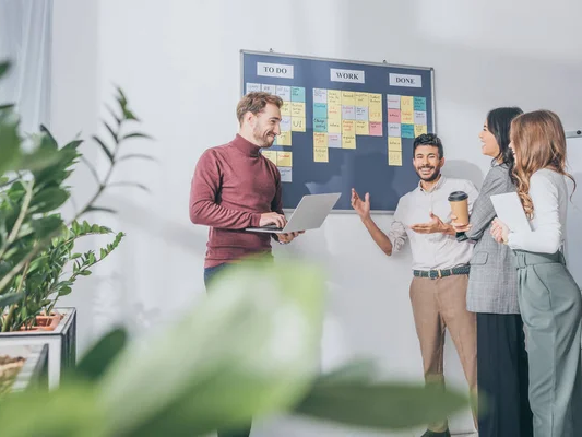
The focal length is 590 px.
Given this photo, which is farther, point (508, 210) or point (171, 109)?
point (171, 109)

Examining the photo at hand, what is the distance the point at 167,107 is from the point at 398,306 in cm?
159

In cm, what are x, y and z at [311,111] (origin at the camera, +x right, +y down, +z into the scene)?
(11, -56, 314)

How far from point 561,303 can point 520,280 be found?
0.19 m

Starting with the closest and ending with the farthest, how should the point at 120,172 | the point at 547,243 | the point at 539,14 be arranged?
1. the point at 547,243
2. the point at 120,172
3. the point at 539,14

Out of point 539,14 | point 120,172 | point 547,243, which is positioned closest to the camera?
point 547,243

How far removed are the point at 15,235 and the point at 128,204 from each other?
256 cm

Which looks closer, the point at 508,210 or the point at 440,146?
the point at 508,210

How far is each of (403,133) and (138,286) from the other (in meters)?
1.63

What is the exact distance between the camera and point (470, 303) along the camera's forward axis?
107 inches

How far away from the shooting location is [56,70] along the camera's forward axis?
2.73 m

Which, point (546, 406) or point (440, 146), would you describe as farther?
point (440, 146)

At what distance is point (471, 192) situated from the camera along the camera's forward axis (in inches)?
124

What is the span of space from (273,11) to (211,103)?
60cm

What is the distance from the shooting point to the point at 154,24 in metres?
2.89

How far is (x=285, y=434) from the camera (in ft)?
9.69

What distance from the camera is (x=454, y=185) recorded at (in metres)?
3.16

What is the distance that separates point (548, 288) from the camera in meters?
2.42

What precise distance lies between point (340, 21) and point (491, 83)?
1.00 m

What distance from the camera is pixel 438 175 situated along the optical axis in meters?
3.15

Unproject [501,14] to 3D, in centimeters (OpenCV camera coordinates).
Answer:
(127, -122, 356)

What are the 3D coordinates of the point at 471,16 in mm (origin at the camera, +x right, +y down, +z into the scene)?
(1062, -1187, 3489)

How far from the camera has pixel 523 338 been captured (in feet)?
9.04
